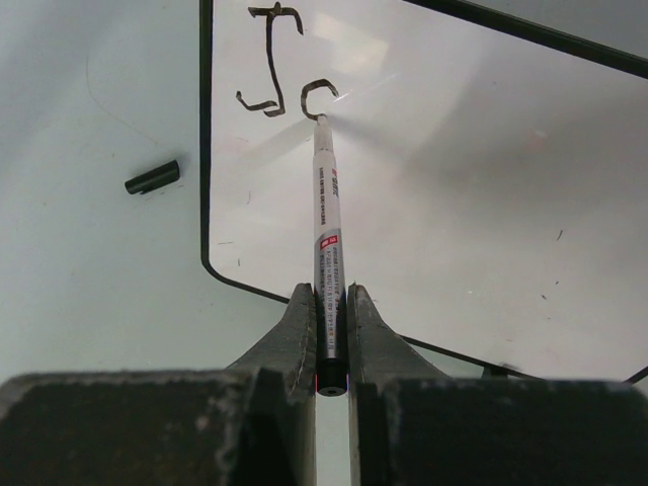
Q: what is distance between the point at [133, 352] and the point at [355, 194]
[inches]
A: 8.4 inches
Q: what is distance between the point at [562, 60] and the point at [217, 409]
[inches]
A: 7.3 inches
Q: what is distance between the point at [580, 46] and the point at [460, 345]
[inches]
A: 7.8 inches
